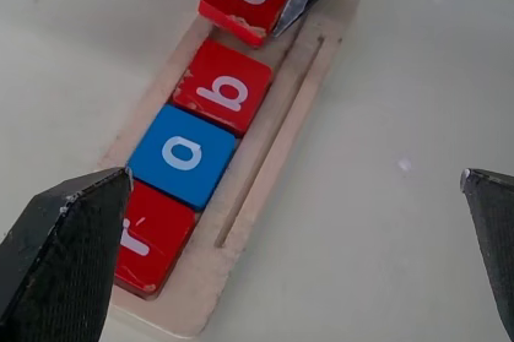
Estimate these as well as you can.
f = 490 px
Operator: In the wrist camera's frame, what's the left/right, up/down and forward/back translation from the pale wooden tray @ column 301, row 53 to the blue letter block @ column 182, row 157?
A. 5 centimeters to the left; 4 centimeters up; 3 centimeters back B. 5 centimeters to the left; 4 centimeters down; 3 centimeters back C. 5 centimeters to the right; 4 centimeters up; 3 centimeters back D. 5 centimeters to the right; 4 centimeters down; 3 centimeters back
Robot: B
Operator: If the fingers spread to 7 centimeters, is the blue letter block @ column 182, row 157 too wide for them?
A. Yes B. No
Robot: B
